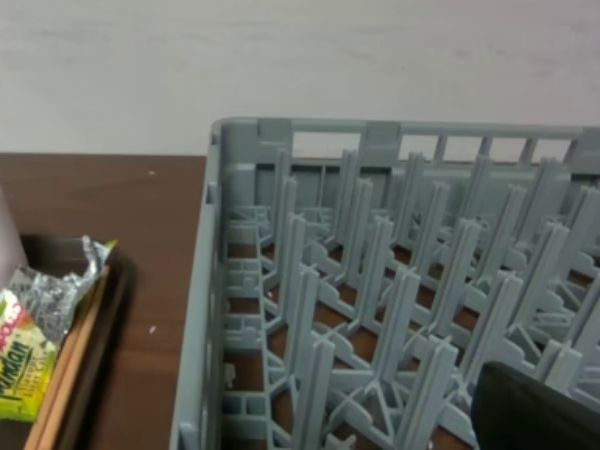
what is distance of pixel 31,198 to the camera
479 millimetres.
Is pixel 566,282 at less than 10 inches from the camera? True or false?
False.
